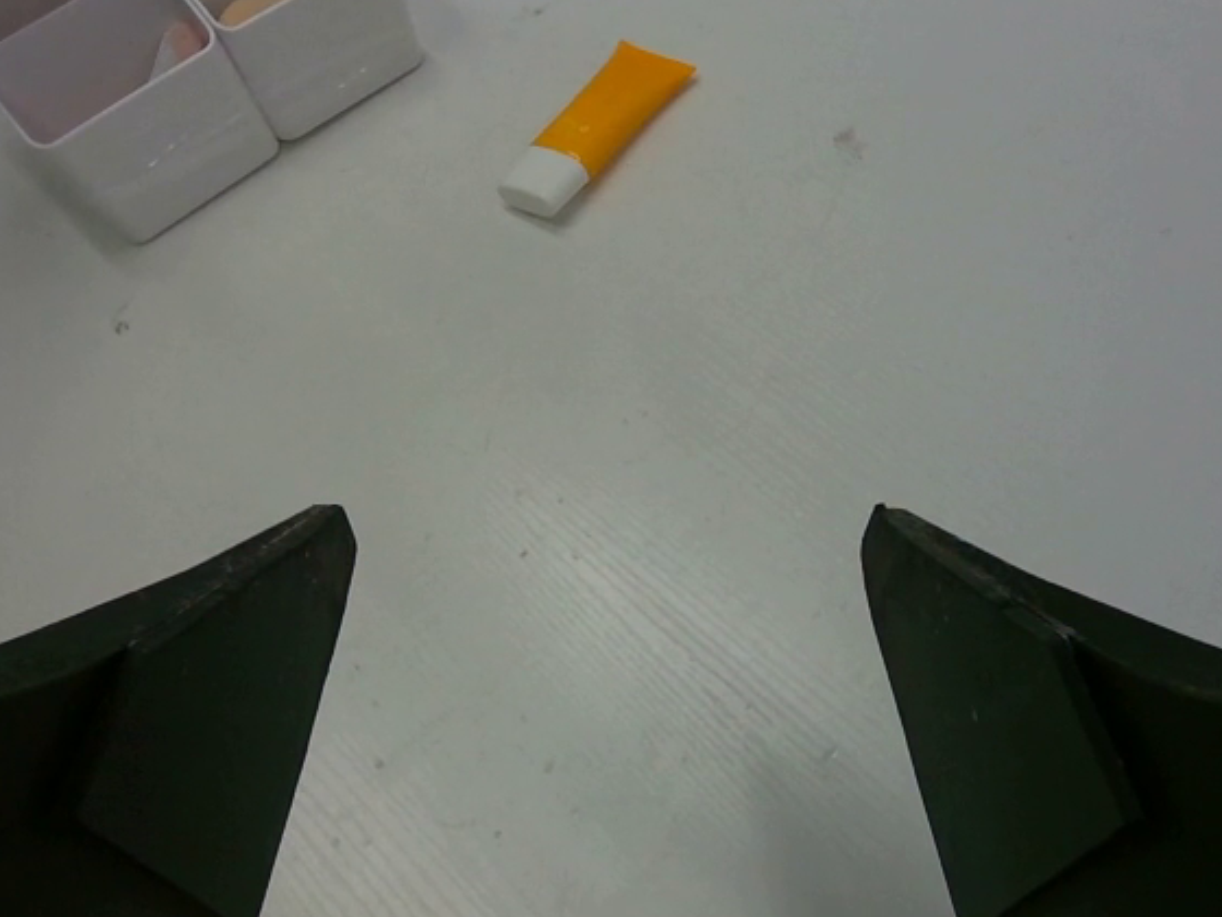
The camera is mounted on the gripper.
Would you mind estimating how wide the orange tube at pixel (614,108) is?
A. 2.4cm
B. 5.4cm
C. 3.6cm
C.
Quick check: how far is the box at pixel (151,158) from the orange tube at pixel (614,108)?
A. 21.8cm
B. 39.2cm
A.
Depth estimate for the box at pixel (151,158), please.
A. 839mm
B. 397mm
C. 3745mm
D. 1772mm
B.
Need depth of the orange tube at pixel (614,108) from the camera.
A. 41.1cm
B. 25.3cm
A.
